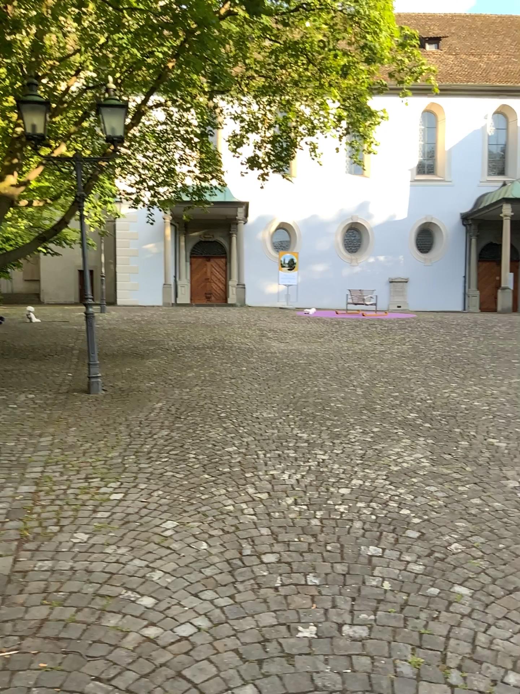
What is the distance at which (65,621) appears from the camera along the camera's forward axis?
7.54ft

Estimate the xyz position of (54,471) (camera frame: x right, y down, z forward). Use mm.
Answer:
(-1451, 937, 4098)

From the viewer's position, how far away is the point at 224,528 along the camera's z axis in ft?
10.2

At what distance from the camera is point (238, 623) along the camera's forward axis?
2.27 m

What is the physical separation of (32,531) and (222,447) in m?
1.78

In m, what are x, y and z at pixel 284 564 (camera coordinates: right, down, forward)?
(0.12, 1.06, 2.73)

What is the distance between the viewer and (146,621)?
229cm

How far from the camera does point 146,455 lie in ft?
14.7

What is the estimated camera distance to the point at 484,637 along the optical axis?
2164mm

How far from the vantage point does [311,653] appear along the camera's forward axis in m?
2.09

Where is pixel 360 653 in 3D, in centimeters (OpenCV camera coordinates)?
(36, 113, 208)

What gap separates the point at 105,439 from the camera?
4.91 metres

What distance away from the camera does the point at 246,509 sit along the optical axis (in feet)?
11.1

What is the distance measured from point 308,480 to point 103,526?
1.38m
